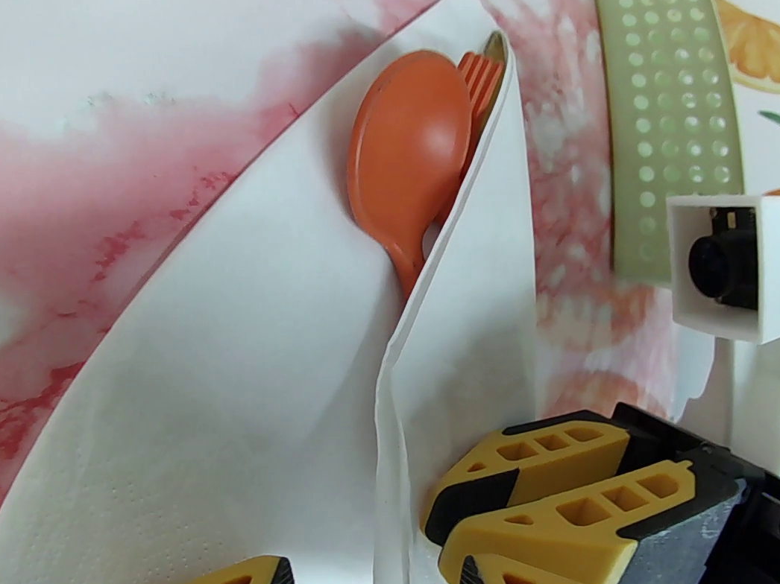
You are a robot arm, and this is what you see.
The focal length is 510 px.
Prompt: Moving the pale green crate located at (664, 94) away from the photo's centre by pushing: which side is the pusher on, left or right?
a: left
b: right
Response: a: left

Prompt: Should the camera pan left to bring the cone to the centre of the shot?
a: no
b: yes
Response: b: yes

